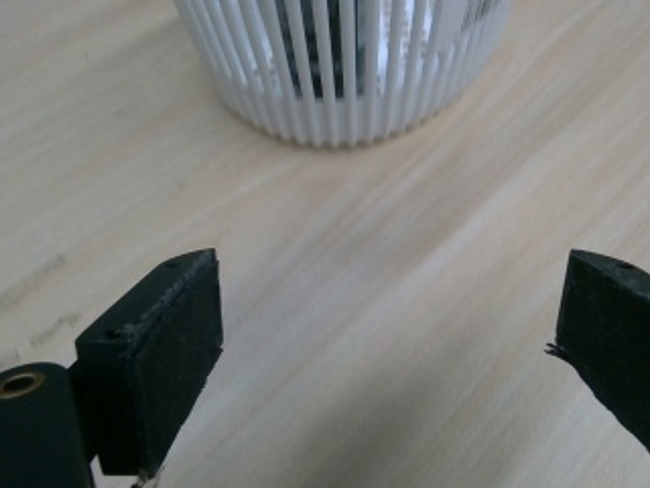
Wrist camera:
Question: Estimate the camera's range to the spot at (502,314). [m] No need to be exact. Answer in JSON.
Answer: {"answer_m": 0.15}

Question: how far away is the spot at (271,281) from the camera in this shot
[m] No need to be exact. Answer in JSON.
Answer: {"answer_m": 0.17}

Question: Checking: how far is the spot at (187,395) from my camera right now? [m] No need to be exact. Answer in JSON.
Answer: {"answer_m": 0.08}

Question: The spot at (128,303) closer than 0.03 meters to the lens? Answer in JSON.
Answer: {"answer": false}

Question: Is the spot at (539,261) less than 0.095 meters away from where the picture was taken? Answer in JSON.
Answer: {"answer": false}

